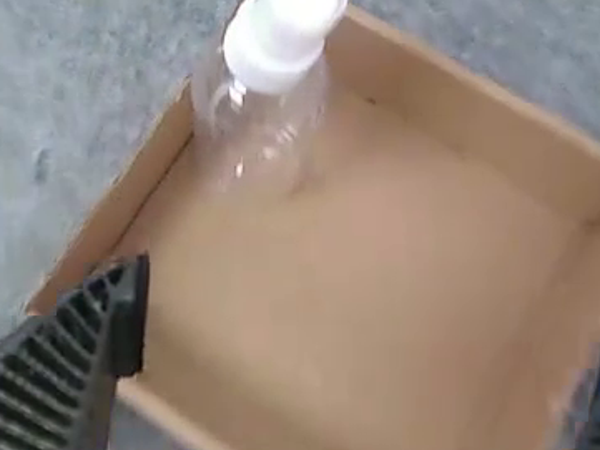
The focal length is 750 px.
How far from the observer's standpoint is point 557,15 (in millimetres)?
386

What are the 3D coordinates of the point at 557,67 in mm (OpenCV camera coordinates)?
(126, -78, 377)

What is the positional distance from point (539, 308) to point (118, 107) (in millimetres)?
207

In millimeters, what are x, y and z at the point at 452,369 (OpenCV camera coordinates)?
(63, 60, 329)

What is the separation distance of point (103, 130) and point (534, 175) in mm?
193

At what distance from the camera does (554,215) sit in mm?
350

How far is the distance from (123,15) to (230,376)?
0.178 m

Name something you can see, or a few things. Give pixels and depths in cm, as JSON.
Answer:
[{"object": "box", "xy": [499, 113], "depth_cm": 31.1}]

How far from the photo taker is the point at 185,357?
1.028 feet

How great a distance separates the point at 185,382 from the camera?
1.015 ft

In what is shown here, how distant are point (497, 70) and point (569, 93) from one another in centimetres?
3.5

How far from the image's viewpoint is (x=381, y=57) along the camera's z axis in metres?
0.320

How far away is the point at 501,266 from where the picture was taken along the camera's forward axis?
34.2cm

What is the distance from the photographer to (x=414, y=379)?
0.326 metres

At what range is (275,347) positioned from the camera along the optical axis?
32.3 centimetres
